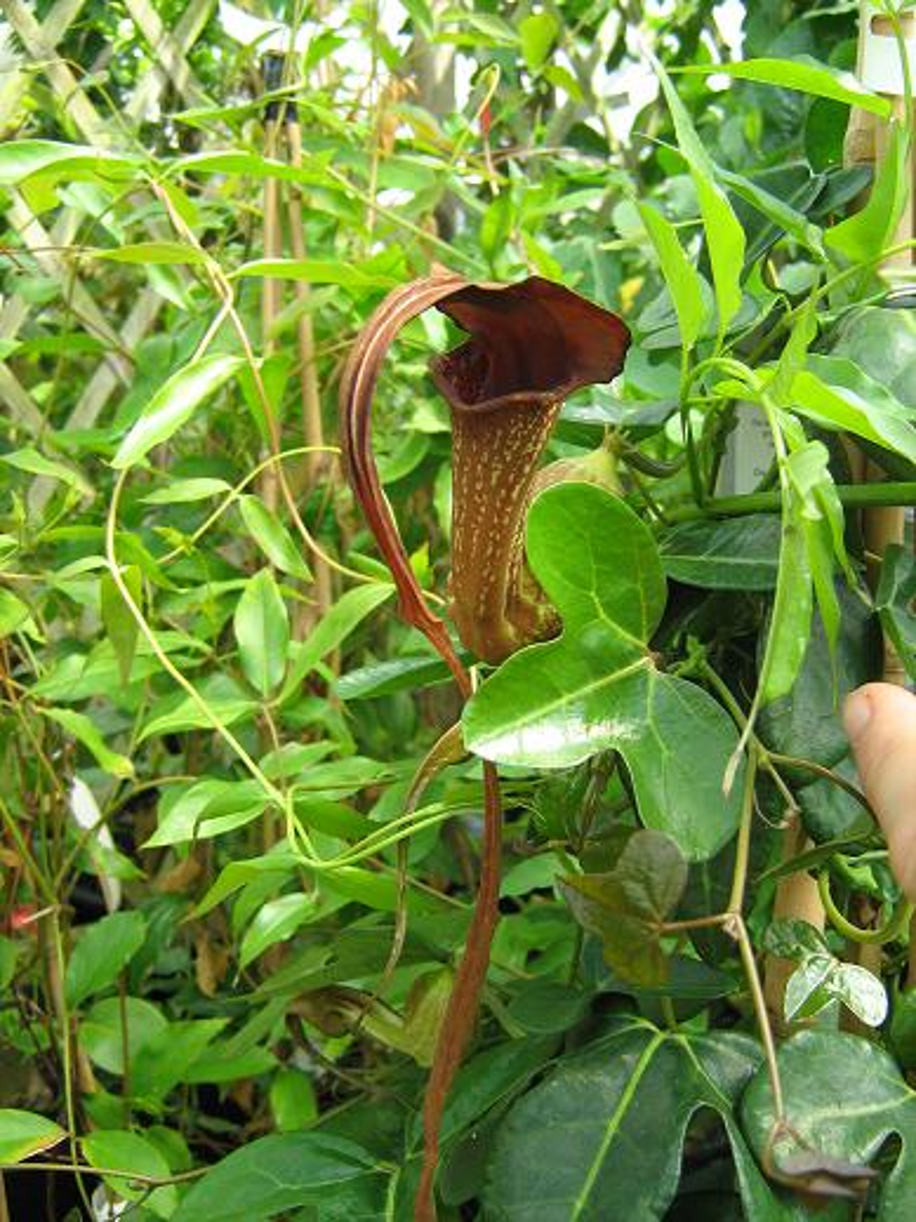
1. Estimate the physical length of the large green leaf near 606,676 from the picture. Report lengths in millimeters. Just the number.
81
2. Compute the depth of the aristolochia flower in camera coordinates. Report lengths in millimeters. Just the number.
456
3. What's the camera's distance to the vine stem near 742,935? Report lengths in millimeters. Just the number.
413
